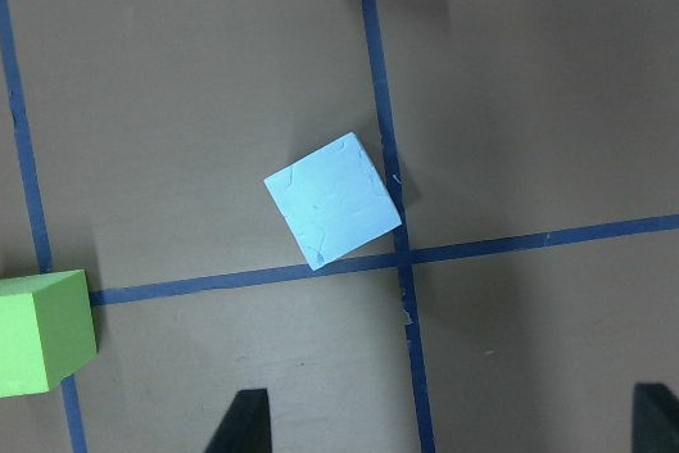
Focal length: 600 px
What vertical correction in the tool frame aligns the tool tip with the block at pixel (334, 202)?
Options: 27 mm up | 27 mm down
27 mm up
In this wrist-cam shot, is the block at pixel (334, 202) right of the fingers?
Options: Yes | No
No
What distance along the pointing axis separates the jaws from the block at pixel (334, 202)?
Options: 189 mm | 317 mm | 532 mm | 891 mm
189 mm
